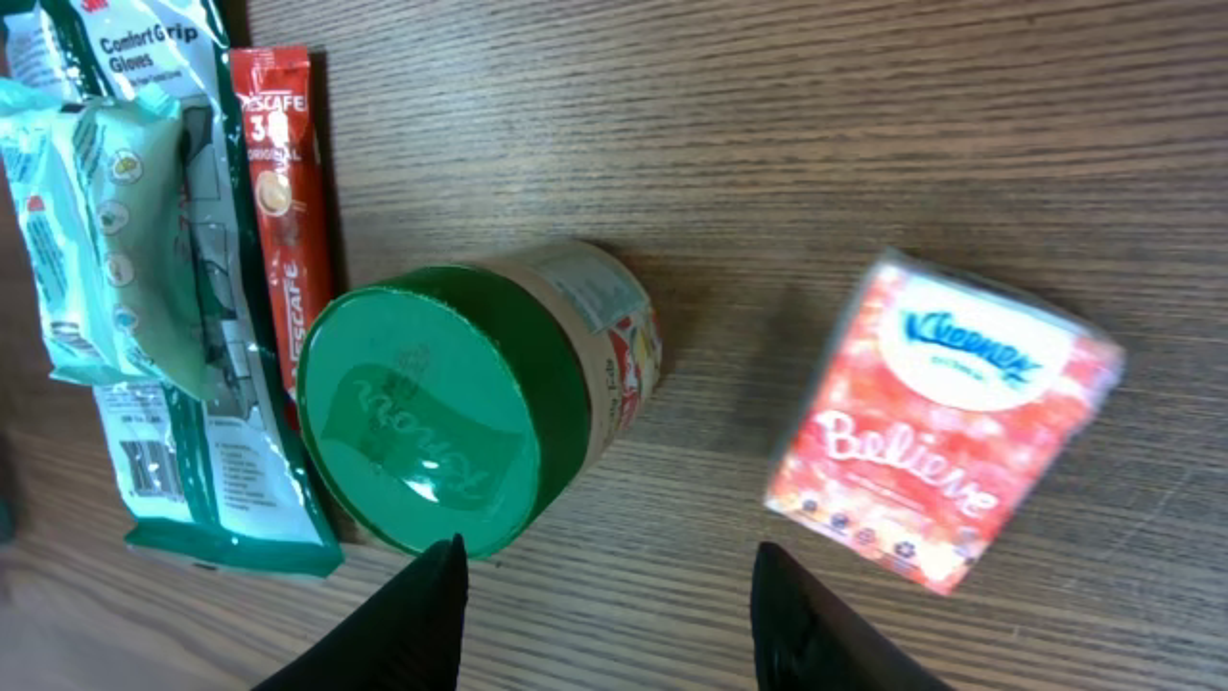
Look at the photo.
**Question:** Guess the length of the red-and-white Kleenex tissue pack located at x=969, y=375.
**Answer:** 2.9 inches, roughly.

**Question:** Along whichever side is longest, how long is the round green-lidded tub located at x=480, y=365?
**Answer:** I'd say 3.7 inches.

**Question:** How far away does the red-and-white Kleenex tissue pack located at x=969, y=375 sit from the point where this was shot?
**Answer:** Approximately 5.6 inches.

